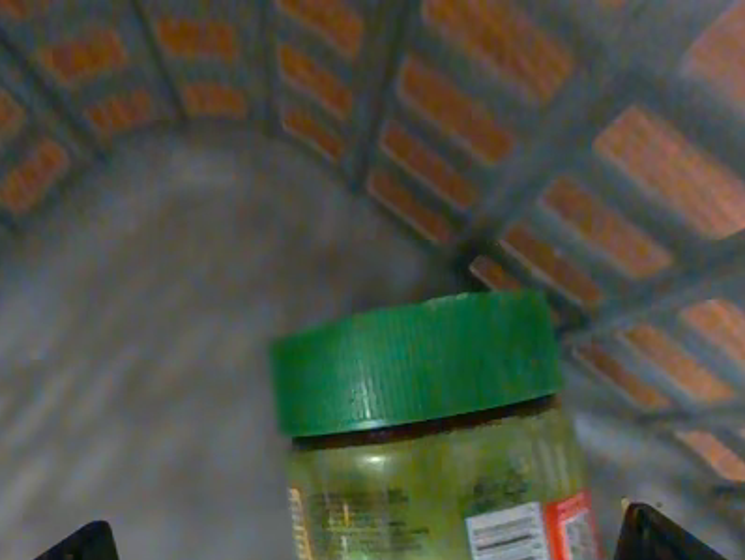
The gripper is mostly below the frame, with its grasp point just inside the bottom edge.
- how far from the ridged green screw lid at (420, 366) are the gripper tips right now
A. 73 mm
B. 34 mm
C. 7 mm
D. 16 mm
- B. 34 mm
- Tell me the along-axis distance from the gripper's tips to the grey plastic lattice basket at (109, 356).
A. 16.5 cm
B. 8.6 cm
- B. 8.6 cm
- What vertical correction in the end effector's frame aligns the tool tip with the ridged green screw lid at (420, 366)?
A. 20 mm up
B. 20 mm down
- A. 20 mm up
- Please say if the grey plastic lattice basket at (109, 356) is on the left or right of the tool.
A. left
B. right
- A. left
